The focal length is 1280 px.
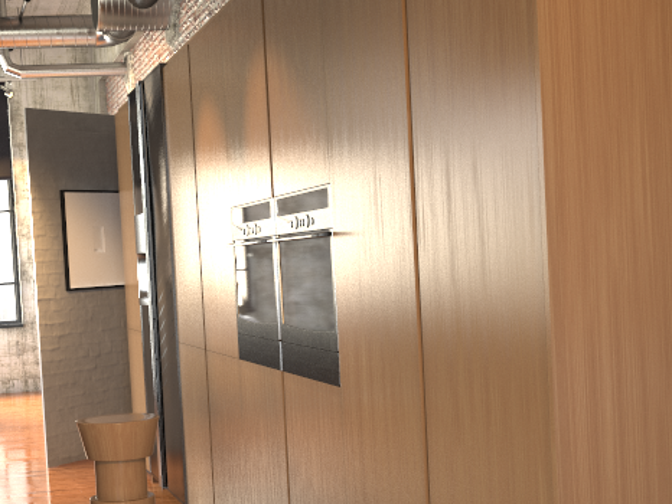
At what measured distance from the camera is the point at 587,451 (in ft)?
10.9

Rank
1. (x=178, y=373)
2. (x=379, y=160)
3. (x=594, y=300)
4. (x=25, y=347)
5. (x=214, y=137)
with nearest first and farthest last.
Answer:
(x=594, y=300)
(x=379, y=160)
(x=214, y=137)
(x=178, y=373)
(x=25, y=347)

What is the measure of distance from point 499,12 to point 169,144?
5.04 m

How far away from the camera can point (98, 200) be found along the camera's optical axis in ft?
37.8

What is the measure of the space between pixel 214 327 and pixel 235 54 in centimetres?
166

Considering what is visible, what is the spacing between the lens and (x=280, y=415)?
19.4 ft

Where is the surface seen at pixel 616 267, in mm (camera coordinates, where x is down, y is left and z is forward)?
(42, -702, 3351)

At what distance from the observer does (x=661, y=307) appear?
3.39 meters

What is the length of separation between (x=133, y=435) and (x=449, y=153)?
9.05 feet

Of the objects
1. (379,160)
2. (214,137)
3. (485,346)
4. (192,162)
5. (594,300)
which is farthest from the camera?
(192,162)

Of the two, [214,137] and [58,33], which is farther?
[58,33]

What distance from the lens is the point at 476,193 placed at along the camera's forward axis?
3.69 m

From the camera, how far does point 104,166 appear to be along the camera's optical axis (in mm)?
11665

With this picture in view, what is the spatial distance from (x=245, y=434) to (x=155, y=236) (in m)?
2.70

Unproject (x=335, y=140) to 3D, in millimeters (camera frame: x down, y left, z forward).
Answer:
(-421, 7, 4916)

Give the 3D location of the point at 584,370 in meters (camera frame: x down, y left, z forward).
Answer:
(0.30, -0.62, 3.32)

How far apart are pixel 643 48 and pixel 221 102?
366 cm

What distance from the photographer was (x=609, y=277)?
334 cm

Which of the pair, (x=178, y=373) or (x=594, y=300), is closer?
(x=594, y=300)

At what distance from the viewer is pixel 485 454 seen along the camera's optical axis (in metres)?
3.71

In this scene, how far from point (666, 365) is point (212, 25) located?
13.4 feet

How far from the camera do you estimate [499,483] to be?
3625mm

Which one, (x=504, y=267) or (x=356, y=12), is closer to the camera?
(x=504, y=267)
